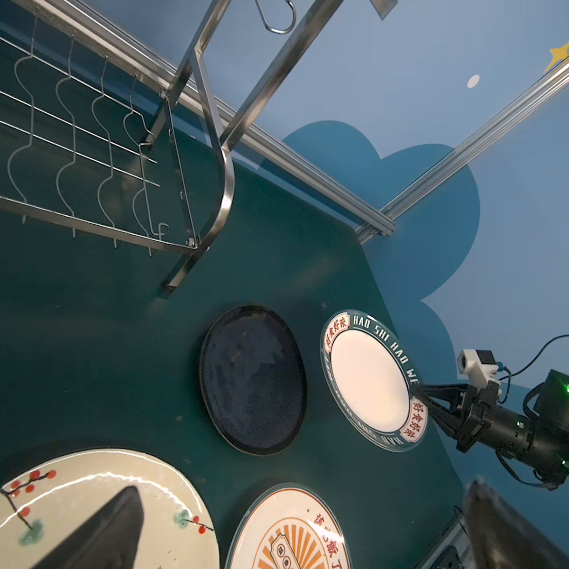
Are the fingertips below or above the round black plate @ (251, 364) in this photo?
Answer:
Below.
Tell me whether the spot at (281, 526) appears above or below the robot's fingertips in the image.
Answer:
Below.
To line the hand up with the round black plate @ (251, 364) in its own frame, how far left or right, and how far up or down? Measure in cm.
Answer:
6.4 cm to the left, 15.4 cm down.
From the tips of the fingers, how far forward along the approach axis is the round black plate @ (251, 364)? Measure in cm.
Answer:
Around 28.4 cm.
